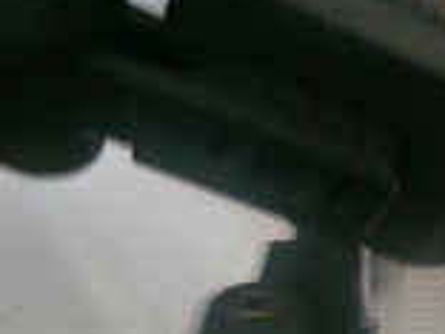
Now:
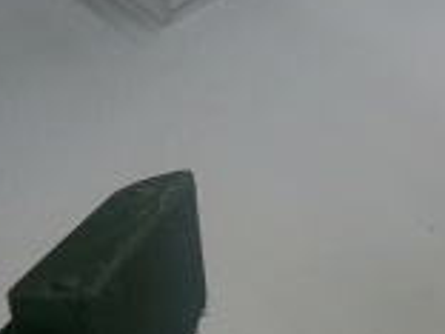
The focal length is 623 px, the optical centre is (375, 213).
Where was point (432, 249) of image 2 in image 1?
out of view
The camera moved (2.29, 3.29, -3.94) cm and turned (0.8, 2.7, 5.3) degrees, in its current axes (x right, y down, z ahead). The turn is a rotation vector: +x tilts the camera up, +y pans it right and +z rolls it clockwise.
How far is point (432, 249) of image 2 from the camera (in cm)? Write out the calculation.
In image 1: out of view, so can't triangulate
Depth ≈ 22.0 cm
